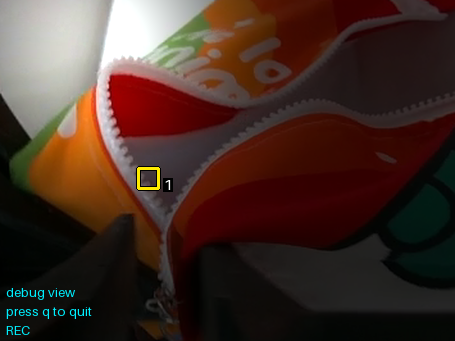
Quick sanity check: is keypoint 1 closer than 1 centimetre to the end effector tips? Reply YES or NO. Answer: NO
